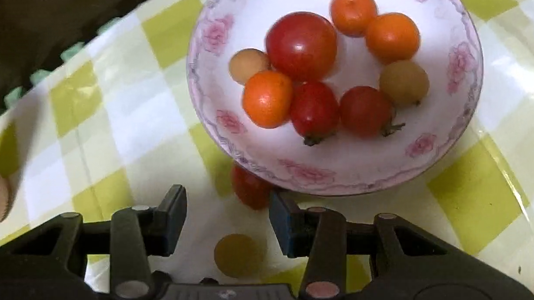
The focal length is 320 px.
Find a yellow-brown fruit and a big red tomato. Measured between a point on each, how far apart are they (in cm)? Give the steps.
Yellow-brown fruit: at (238, 255), depth ~ 18.2 cm
Big red tomato: at (301, 46), depth ~ 17.5 cm
Gap across the image ~ 12.7 cm
Depth gap = 18.2 - 17.5 = 0.7 cm
Total distance = sqrt(gap across the image**2 + depth gap**2) = sqrt(12.7**2 + 0.7**2) = 12.7 cm
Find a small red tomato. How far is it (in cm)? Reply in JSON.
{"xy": [249, 186], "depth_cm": 17.4}
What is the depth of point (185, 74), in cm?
24.4
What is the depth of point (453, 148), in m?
0.163
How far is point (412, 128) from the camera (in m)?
0.164
